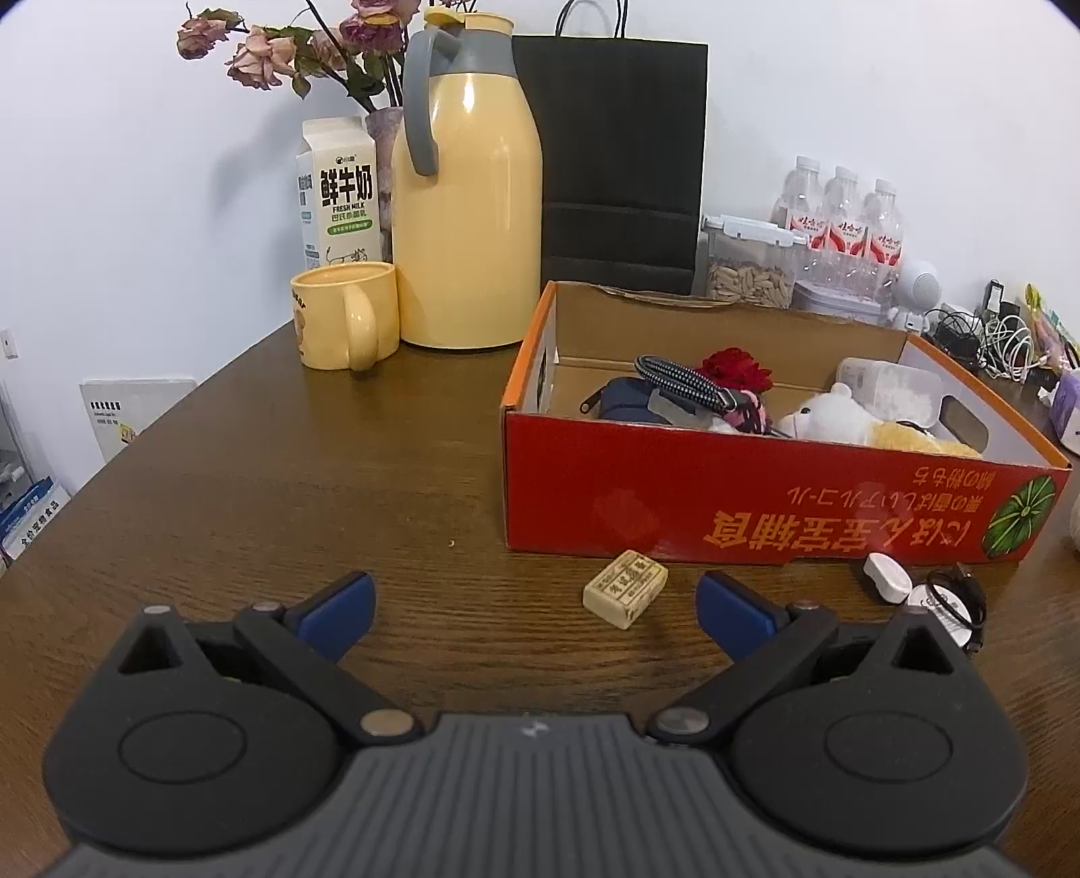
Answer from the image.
> I'd like to know the width of the small tan eraser-like block at (x=632, y=580).
0.023 meters
> Order the milk carton at (x=339, y=199) and the tall cream-yellow thermos jug at (x=466, y=147) by distance to the camera: which is closest?
the tall cream-yellow thermos jug
> Say which is more distant from the camera: the yellow mug at (x=346, y=321) or the small tan eraser-like block at (x=632, y=580).
the yellow mug
